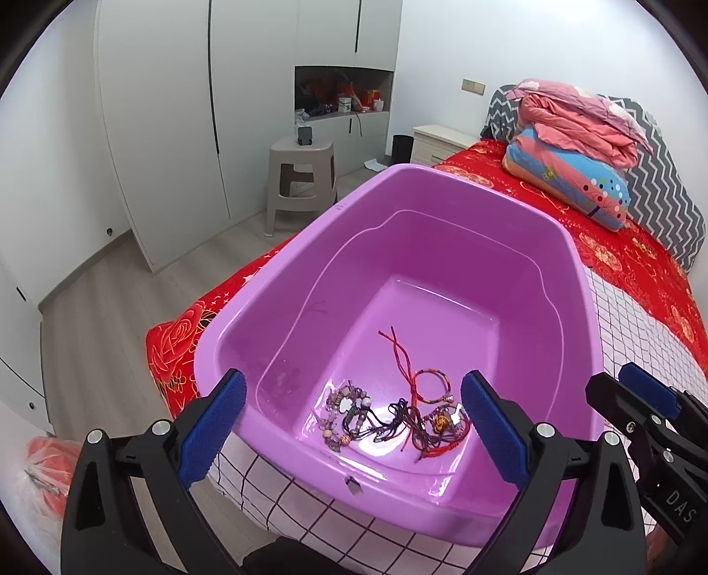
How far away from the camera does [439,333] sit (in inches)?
14.76

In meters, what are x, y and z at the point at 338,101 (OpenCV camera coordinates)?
(-0.127, -1.500, 1.703)

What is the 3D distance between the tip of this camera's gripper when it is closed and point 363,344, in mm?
228

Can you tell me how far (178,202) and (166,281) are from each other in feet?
1.29

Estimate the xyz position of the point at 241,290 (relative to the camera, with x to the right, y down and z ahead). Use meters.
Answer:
(-0.072, -0.003, 0.162)

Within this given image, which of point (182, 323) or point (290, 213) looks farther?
point (290, 213)

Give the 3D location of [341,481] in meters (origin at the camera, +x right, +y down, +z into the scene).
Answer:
(-0.006, 0.078, 0.094)

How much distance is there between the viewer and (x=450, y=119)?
5.555 feet

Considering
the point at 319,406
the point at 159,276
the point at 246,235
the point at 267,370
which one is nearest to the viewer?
the point at 267,370

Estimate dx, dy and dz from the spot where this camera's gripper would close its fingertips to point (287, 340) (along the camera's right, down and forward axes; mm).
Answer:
(-54, 2, 84)

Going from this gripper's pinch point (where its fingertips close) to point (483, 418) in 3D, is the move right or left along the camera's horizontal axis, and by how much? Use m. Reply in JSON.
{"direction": "right", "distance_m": 0.050}

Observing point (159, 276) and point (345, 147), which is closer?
point (159, 276)

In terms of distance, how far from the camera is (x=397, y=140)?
1.88m

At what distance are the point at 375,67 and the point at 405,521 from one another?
7.443ft

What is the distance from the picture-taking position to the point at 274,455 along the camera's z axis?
0.10m

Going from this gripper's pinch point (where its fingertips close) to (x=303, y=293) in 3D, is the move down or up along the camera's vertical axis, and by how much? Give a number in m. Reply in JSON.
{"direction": "up", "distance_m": 0.036}

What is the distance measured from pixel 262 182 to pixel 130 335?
1085 millimetres

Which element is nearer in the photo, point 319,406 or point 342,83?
point 319,406

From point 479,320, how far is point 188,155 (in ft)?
4.36

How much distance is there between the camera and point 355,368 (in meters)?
0.33

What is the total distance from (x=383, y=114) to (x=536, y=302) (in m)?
2.21

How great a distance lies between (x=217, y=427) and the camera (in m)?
0.08

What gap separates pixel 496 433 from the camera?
0.249 feet

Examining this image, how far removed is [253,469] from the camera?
0.24 metres

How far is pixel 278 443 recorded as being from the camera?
104 millimetres

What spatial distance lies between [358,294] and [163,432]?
11.54 inches

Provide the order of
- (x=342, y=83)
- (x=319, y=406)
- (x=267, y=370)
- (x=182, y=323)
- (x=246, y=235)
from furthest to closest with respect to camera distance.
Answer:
(x=342, y=83), (x=246, y=235), (x=182, y=323), (x=319, y=406), (x=267, y=370)
